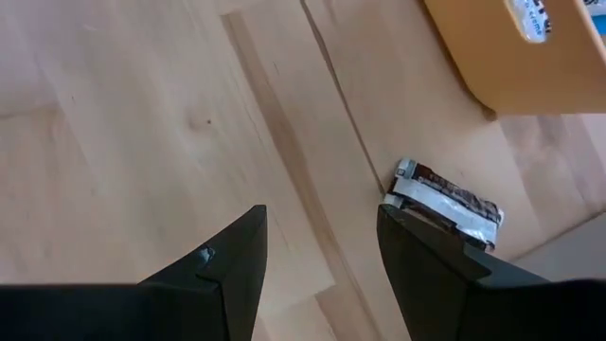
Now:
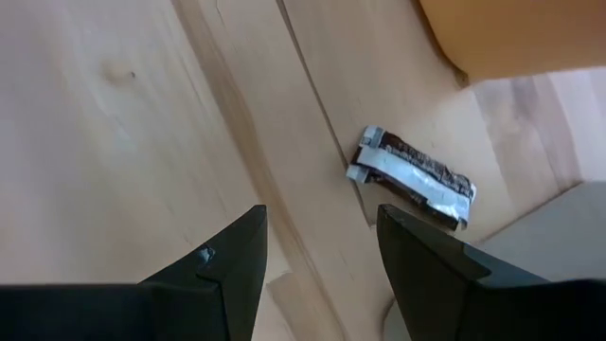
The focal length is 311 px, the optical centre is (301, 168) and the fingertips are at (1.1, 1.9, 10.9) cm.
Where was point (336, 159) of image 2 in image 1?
[375, 188]
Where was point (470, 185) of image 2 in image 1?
[497, 210]
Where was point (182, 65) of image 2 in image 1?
[246, 110]
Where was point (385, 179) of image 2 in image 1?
[418, 206]
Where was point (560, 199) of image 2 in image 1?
[589, 223]
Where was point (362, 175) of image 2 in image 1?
[397, 203]
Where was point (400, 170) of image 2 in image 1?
[431, 199]
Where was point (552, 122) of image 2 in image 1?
[580, 151]
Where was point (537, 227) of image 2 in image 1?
[564, 251]
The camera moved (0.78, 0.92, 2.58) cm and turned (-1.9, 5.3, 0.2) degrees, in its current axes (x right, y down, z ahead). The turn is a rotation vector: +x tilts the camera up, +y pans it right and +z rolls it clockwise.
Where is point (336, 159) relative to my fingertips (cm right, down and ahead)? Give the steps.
Same point in image 1: (375, 188)
Lens distortion: small
Without the rotation = (375, 188) rotated by (1.9, -5.3, -0.2) degrees = (345, 177)
Shift in y = 177 - 159 = 18 px
Pixels from centre = 177 - 168 = 9 px
Depth = (focal length · move down - pixels from centre · move ahead) / shift = (311 · 0.92 - 9 · 2.58) / 18 = (286.12 - 23.22) / 18 = 262.9 / 18 = 14.6 cm
Right of the camera = (x - centre x) · depth / focal length = (336 - 301) · 14.6 / 311 = 1.6 cm
Down from the camera = (y - centre y) · depth / focal length = (159 - 168) · 14.6 / 311 = -0.4 cm
Offset = (right, down, depth) - fingertips = (1.6, -0.4, 14.6) - (1.1, 1.9, 10.9) = (0.5, -2.3, 3.7) cm
Between the fingers? no
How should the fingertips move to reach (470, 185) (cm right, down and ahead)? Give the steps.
Same point in image 1: (497, 210)
Lens distortion: small, but the parallax is too slight for a reliable depth
Depth ≈ 16.2 cm
Right of the camera = (x - centre x) · depth / focal length = (470 - 301) · 16.2 / 311 = 8.8 cm
Down from the camera = (y - centre y) · depth / focal length = (185 - 168) · 16.2 / 311 = 0.9 cm
Offset = (right, down, depth) - fingertips = (8.8, 0.9, 16.2) - (1.1, 1.9, 10.9) = (7.7, -1.0, 5.3) cm
Between the fingers? no
